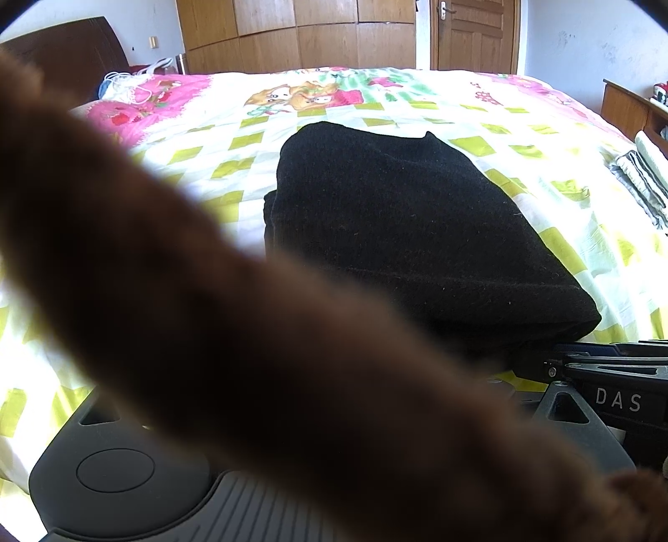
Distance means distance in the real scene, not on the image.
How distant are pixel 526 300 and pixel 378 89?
67.3 centimetres

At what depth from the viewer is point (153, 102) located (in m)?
0.817

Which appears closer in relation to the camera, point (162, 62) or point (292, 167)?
point (292, 167)

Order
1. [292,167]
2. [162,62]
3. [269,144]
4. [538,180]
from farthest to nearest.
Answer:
[162,62] > [269,144] > [538,180] > [292,167]

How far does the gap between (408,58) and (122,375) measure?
8.264 feet

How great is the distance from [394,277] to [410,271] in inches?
1.06

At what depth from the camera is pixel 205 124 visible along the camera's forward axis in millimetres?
570

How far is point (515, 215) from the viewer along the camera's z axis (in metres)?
0.215

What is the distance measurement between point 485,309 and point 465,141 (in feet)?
1.158

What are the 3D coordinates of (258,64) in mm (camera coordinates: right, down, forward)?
(-540, -1622, 1801)

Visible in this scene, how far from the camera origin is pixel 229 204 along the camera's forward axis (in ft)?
0.994

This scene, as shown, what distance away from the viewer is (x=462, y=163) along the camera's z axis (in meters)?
0.264

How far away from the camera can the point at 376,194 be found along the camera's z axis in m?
0.199

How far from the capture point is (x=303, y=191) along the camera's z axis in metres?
0.196

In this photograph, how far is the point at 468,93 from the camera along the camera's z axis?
0.614 meters

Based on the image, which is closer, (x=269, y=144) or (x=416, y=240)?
(x=416, y=240)

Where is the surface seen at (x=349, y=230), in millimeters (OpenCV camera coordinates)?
(10, -33, 178)

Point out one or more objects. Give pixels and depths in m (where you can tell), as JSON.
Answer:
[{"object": "blurred brown fuzzy sleeve", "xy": [208, 313]}, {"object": "pants", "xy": [409, 233], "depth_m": 0.181}]
